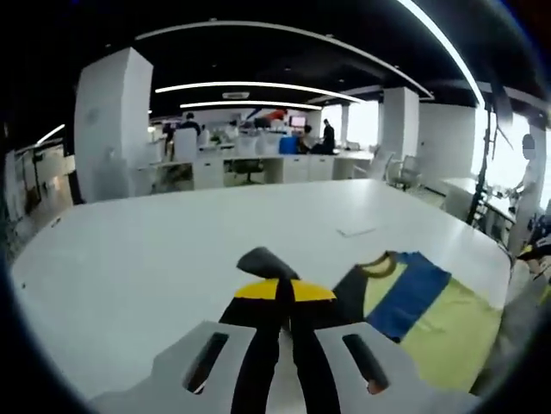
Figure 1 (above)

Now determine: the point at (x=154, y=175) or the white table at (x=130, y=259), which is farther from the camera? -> It would be the point at (x=154, y=175).
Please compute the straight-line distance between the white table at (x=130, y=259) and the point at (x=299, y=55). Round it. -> Just about 384 cm.
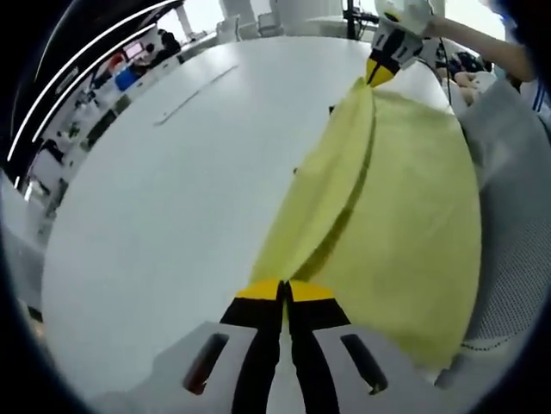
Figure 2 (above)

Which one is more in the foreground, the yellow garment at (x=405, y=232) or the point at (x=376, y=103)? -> The closer one is the yellow garment at (x=405, y=232).
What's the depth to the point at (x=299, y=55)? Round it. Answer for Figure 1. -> 265 cm or so.
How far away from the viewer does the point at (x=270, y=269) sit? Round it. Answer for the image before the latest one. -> The camera is 13 cm from the point at (x=270, y=269).
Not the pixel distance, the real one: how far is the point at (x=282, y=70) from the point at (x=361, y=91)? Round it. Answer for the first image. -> I'd say 258 cm.
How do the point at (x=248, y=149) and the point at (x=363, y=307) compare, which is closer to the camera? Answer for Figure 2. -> The nearer one is the point at (x=363, y=307).
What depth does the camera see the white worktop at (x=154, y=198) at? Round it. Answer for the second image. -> About 20 cm from the camera.
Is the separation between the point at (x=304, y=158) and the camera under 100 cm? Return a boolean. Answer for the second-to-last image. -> False
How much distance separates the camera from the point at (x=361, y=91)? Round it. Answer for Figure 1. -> It's 446 cm away.
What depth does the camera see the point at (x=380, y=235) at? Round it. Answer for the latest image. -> It's 13 cm away.
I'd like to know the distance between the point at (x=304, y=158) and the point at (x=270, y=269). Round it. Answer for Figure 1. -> It's about 243 cm.
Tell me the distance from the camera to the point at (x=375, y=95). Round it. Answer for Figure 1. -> It's 445 cm away.
